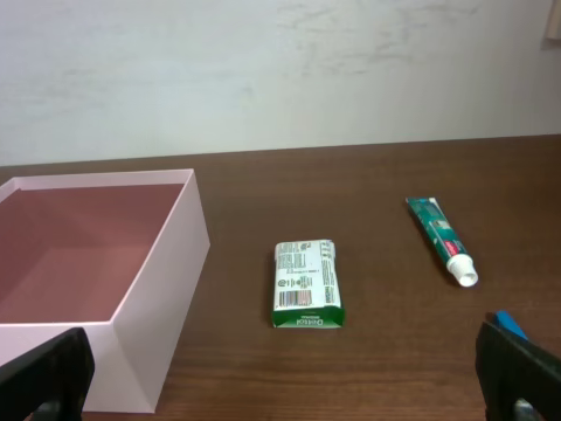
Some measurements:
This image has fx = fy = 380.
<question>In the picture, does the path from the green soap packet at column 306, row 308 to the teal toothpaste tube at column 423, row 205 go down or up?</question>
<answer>Up</answer>
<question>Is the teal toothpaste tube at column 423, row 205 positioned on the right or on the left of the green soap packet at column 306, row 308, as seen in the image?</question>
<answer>Right</answer>
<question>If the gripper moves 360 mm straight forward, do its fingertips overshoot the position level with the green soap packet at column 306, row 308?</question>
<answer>Yes</answer>
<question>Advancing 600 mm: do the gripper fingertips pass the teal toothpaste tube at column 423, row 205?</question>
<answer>Yes</answer>
